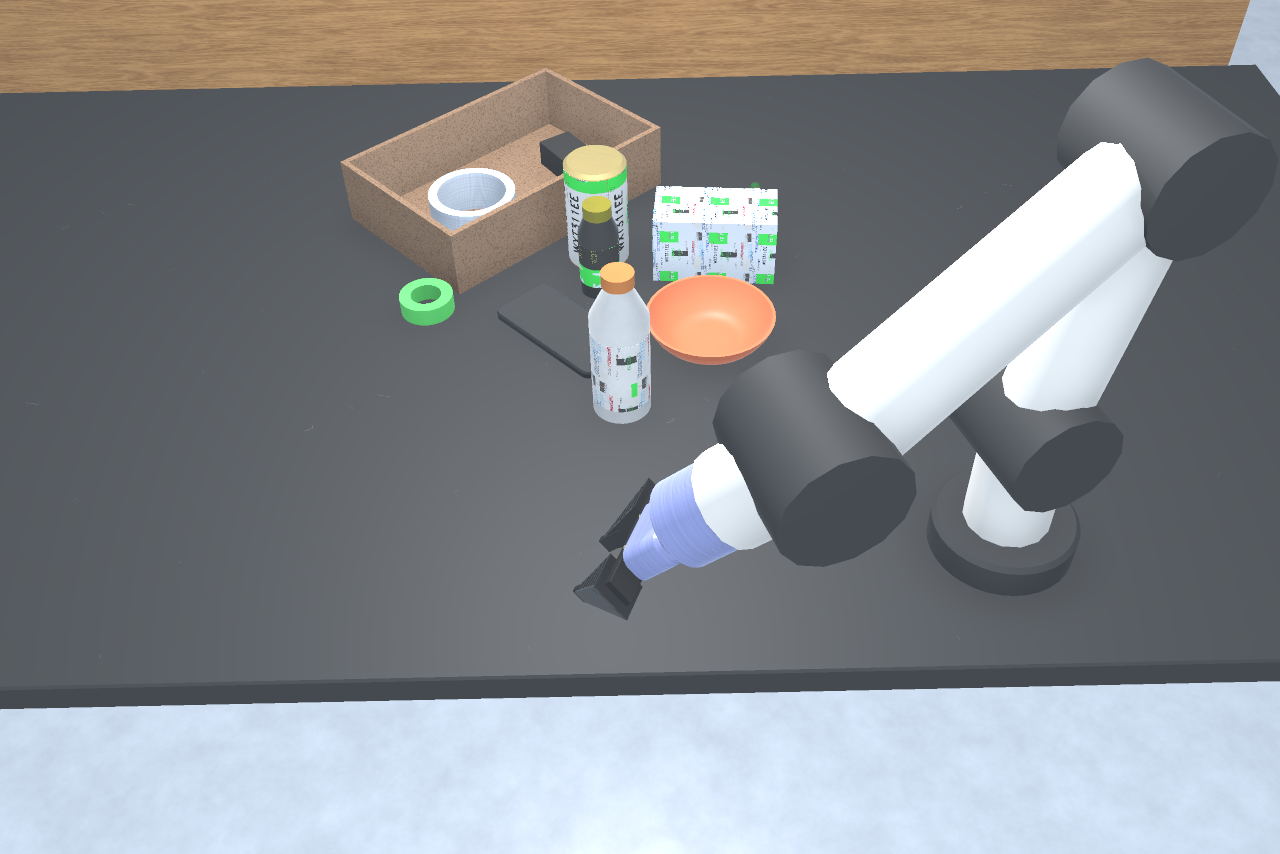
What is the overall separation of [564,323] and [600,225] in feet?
0.35

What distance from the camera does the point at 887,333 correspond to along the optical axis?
2.508 feet

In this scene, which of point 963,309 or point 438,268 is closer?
point 963,309

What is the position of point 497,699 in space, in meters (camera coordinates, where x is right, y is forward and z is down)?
(-0.199, 1.723, 0.381)

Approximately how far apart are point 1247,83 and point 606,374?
1029 millimetres

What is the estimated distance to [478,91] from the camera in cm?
162.3

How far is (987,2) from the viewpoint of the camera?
1.67 metres

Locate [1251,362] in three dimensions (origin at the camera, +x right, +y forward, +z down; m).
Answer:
(0.601, 1.213, -0.063)

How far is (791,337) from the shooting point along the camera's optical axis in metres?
1.25

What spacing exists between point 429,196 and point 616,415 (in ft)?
1.24

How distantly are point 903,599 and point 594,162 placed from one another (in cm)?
55.3

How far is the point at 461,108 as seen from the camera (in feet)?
4.74

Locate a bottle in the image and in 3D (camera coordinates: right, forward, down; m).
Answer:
[596,242], at (-0.044, 1.252, -0.187)

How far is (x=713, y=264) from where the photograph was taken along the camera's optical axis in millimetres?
1303

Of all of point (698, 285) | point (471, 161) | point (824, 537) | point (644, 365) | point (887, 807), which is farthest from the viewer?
point (887, 807)

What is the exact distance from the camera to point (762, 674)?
3.165 feet

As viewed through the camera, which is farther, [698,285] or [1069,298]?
[698,285]

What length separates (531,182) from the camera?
4.790 feet
